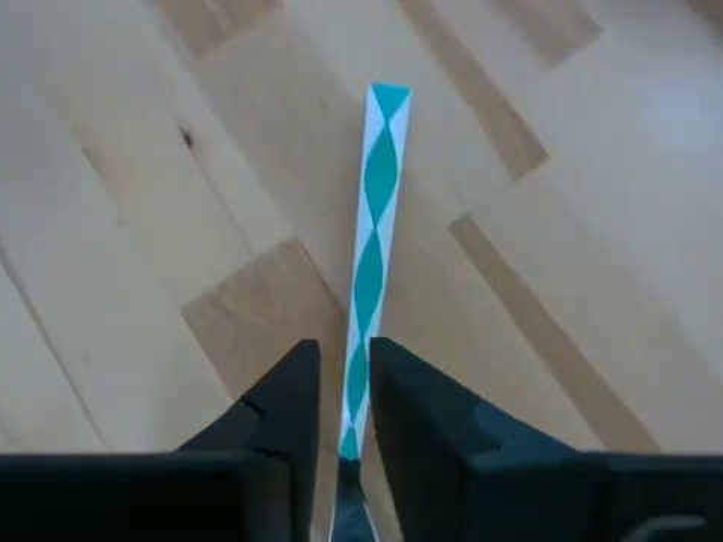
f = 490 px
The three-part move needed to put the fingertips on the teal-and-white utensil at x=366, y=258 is 1.1 cm to the right, 0.7 cm up and 5.4 cm forward.
